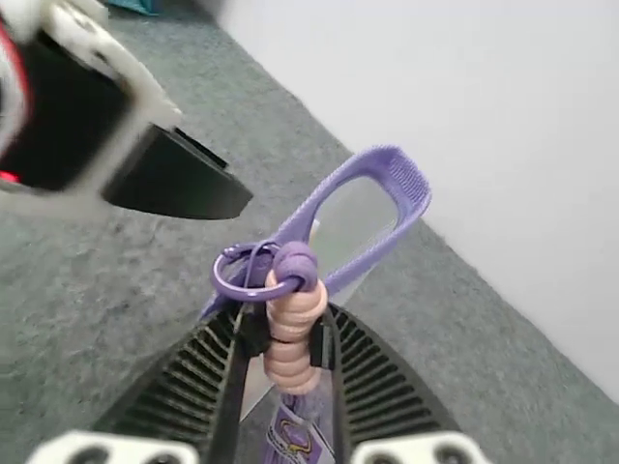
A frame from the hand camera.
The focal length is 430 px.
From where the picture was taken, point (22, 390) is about 247 millimeters away.
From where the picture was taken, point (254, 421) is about 288 millimeters away.
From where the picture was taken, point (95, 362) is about 276 millimeters away.
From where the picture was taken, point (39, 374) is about 257 millimeters away.
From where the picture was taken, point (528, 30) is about 419 millimeters away.
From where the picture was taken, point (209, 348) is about 101 millimeters away.
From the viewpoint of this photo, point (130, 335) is 295 millimeters away.
